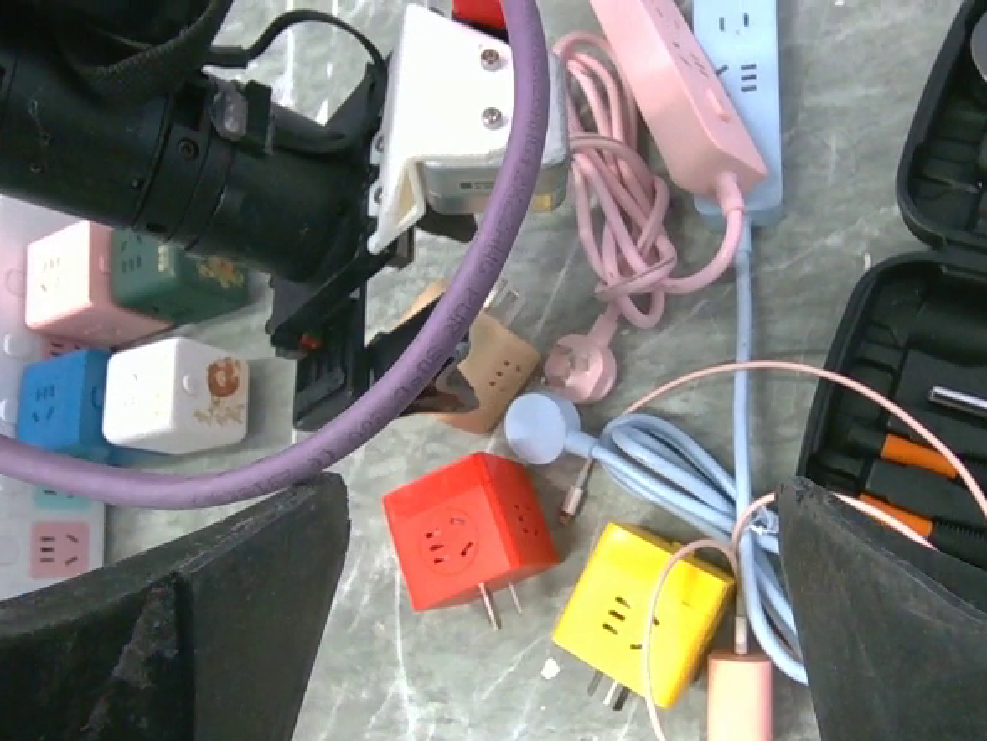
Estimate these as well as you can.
Prompt: sideways move needed to align with the power strip near (22, 532)? I need it in inches. Answer in JSON. Positive means left.
Response: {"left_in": 13.0}

Prompt: Looking at this frame, should the TCP go left to align with the red cube adapter near (466, 523)? Answer in JSON.
Response: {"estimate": true}

Prompt: What's the remaining forward stroke to the power strip near (22, 532)? I need it in inches. Answer in JSON.
Response: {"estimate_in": 5.2}

